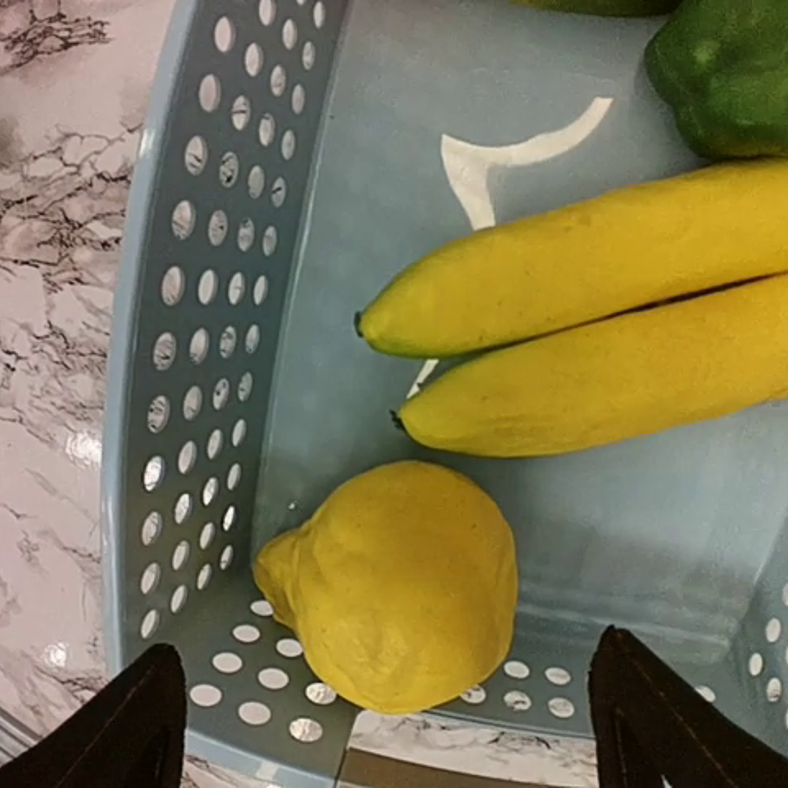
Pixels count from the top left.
Splitting the photo down the middle, which half would be wrong to throw away if the green pepper at 785,68 is needed, left or right? Format: JSON
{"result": "right"}
From the camera's spot, on which side of the lemon should I tell someone to look for the green pepper at 785,68, right or left? Format: JSON
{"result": "right"}
